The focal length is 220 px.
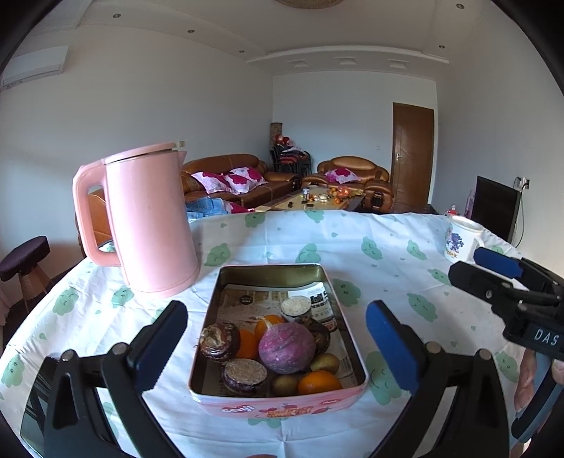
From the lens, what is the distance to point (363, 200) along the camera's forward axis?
2.30 meters

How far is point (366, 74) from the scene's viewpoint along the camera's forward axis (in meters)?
3.08

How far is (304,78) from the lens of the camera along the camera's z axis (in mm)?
3632

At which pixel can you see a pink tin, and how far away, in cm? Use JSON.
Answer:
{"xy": [282, 401], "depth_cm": 12.9}

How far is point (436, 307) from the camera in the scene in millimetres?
259

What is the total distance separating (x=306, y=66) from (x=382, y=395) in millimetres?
4854

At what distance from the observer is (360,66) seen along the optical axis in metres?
2.91

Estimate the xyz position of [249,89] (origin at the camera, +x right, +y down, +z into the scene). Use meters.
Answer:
(-0.504, -2.939, 3.398)

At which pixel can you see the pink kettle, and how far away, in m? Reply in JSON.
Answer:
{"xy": [152, 218], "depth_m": 0.266}

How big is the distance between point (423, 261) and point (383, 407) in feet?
1.16

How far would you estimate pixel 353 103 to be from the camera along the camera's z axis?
3.46 metres

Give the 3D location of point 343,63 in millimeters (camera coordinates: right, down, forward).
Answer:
(1307, -3403, 2934)

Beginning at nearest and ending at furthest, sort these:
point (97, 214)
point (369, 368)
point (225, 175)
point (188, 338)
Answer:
point (369, 368)
point (188, 338)
point (97, 214)
point (225, 175)

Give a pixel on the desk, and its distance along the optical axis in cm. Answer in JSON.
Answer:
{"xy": [352, 253], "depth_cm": 42.4}

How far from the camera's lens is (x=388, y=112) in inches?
127.49

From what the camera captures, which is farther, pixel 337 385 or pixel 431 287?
pixel 431 287

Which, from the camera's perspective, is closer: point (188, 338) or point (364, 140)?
point (188, 338)

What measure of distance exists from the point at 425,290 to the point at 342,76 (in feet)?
15.45

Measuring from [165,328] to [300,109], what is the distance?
4844mm

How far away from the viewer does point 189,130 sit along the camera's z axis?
2.56m
